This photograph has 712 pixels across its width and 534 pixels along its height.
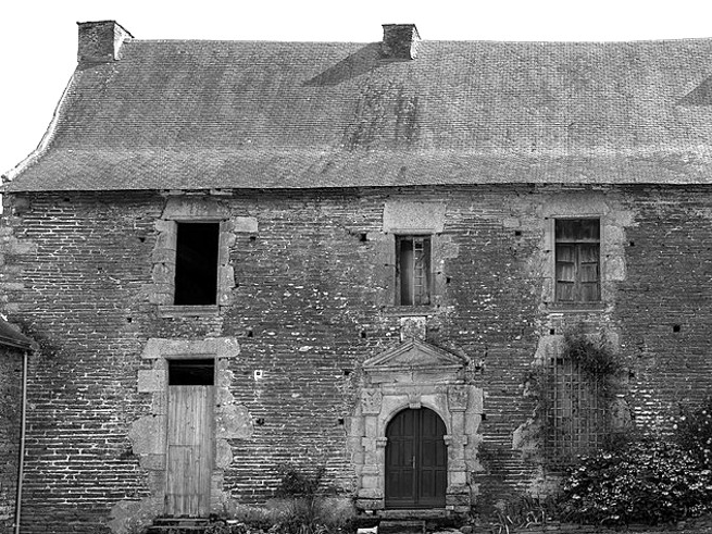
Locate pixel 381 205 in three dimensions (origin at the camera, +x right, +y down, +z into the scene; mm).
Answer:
(348, -863, 17184)

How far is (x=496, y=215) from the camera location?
1701cm

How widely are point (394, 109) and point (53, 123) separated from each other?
5209 mm

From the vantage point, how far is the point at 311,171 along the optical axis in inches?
688

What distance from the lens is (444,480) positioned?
16605 mm

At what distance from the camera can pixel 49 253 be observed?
57.4 feet

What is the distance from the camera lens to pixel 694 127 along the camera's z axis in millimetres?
17906

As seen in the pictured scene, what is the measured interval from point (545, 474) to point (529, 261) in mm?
2883

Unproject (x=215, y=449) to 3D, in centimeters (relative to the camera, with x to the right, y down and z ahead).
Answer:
(-191, 249, 1684)

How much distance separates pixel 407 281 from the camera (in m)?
17.2

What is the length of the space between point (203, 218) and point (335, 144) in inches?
90.4

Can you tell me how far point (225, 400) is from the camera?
1693cm

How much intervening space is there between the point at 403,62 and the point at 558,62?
2482 millimetres

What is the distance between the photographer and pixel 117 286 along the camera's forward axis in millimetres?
17335

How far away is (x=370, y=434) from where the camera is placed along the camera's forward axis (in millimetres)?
16671

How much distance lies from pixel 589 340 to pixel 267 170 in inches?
201

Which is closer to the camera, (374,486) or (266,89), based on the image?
(374,486)

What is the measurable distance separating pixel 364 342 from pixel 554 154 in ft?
12.5

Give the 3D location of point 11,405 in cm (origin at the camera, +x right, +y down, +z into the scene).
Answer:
(-467, 187, 1681)
